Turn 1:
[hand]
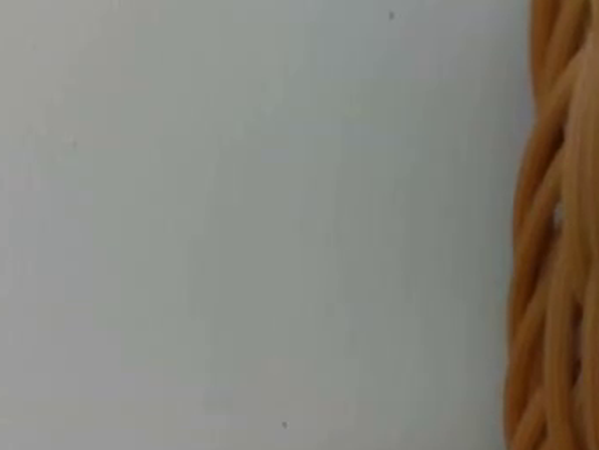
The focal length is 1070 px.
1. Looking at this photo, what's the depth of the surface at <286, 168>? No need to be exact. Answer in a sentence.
Its depth is about 18 cm.
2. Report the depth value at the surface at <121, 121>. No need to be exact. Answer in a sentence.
The camera is 16 cm from the surface at <121, 121>.
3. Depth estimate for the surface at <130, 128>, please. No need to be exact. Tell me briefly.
17 cm.
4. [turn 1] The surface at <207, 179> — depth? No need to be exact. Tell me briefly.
Maybe 17 cm.
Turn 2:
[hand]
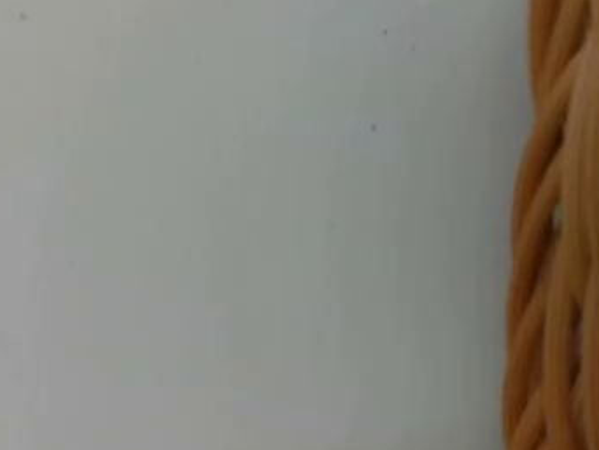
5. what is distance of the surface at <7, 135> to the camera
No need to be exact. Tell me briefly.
Roughly 16 cm.
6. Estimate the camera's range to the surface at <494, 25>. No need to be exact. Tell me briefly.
19 cm or so.
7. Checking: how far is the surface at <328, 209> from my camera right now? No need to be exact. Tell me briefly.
Roughly 18 cm.
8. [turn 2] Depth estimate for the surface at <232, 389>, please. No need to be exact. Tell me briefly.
18 cm.
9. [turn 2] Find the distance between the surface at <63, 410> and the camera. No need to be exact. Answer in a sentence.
Its depth is about 17 cm.
